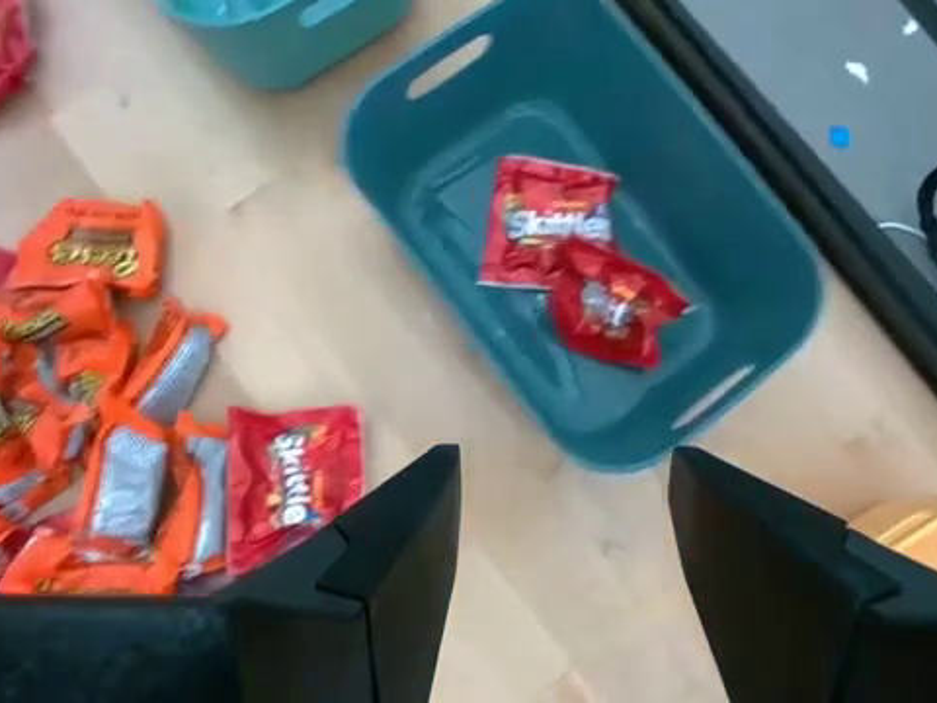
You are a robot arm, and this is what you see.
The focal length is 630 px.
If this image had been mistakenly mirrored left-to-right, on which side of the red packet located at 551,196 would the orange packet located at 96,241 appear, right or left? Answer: right
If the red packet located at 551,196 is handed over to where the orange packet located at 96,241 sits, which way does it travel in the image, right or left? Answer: left
